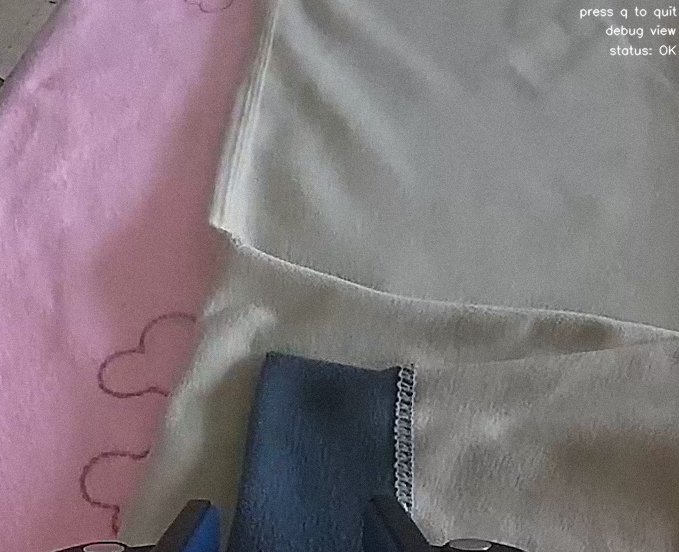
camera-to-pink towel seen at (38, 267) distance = 10 inches
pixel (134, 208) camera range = 11 inches
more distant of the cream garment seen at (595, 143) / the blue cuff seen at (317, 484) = the cream garment
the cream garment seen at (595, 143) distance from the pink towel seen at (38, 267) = 9 inches
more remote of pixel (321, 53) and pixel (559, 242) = pixel (321, 53)
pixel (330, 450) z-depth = 8 inches
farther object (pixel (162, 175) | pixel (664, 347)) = pixel (162, 175)
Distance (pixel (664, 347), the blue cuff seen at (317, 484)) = 5 inches
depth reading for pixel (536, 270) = 10 inches
